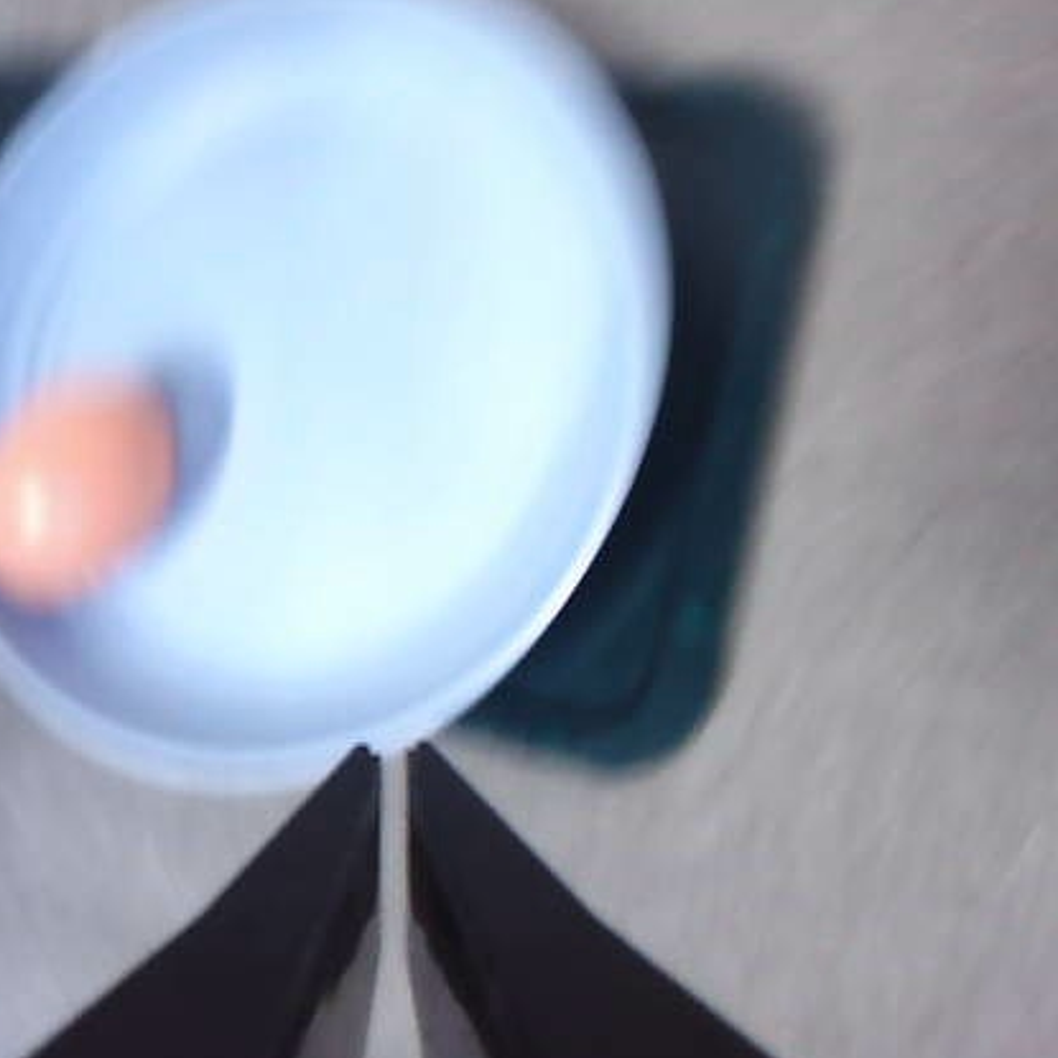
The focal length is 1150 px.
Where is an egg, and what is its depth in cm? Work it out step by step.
Pixel: (75, 485)
Edges: (75, 383), (75, 597)
Size in pixels = 597 - 383 = 214 px
Real size ≈ 5.4 cm
Distance from the camera = focal length × real size / size in pixels = 1150 × 5.4 / 214 = 29.0 cm
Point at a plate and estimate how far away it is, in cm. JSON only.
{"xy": [342, 200], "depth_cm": 29.1}
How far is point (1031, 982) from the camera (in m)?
0.220
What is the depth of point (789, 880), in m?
0.239
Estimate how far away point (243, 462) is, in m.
0.296
